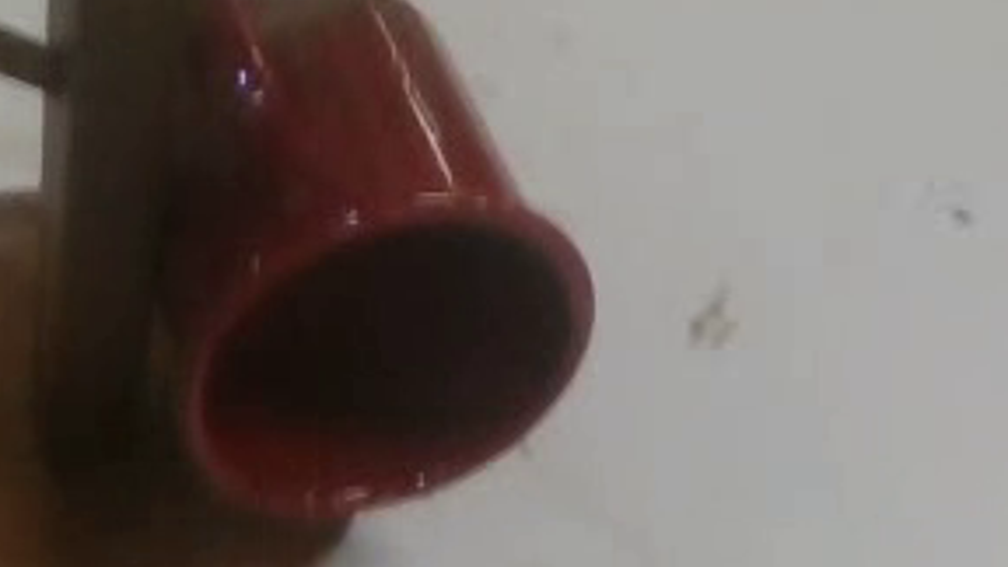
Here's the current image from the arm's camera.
**Is the red mug more than 0.04 m in width? Return a boolean.**
true

**Could you estimate how far the red mug is from the camera?**
Roughly 0.522 m from the viewpoint.

